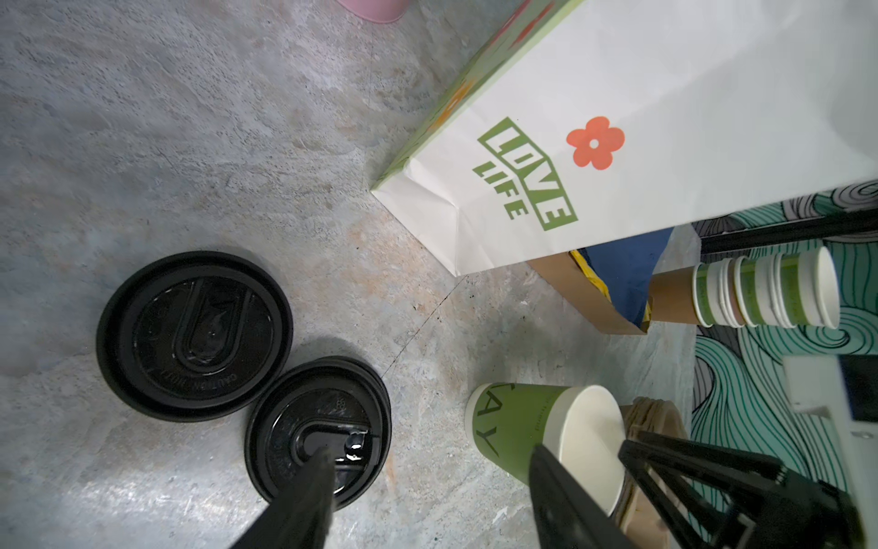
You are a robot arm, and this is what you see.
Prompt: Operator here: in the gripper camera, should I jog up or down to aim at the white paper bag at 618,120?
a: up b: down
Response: a

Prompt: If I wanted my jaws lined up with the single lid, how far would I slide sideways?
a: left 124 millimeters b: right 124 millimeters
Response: a

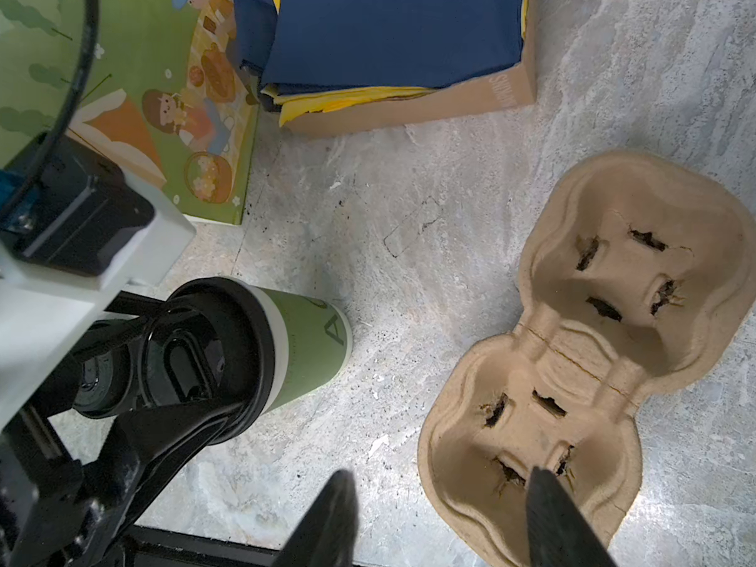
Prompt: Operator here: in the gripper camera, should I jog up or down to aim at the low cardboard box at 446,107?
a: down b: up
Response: b

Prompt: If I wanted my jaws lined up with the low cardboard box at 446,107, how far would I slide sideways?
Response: Right 9 millimeters.

